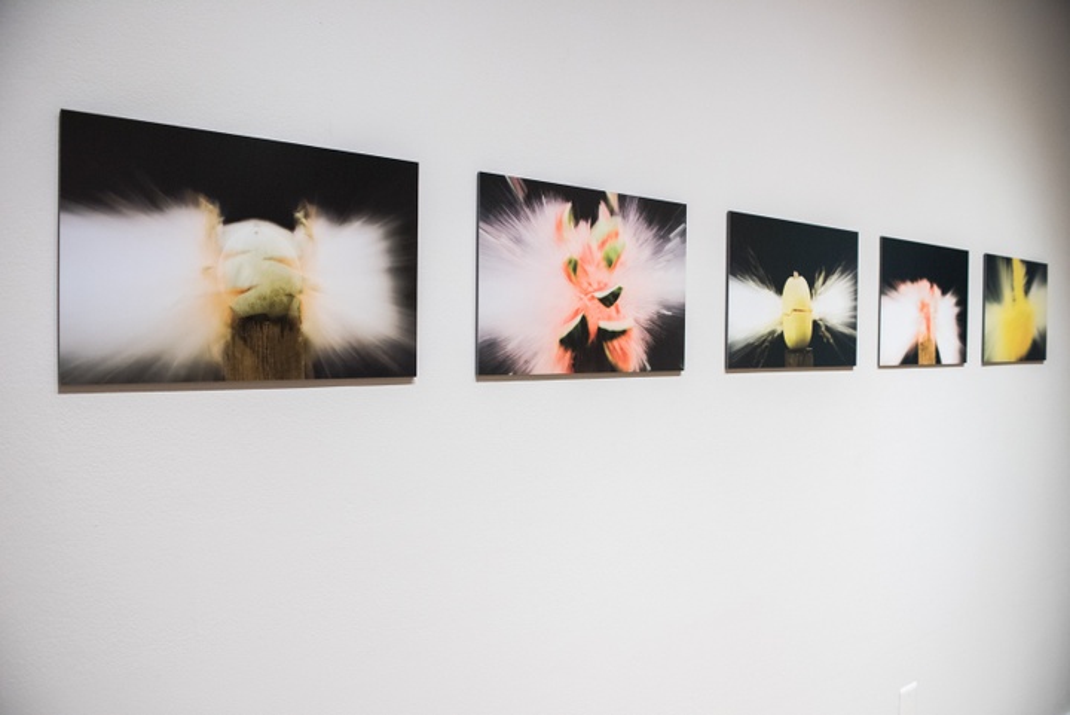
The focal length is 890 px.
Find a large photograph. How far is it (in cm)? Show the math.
Position in the image: (229, 257)
Edge pixels: (60, 237), (413, 278)
Size in pixels = √((413 − 60)² + (278 − 237)²) = 355 px
Real size ≈ 56.0 cm
Depth = focal length × real size ÷ size in pixels = 890 × 56.0 ÷ 355 = 140.4 cm
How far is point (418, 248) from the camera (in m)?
1.587
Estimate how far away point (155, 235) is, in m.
1.341
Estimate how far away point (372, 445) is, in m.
1.552
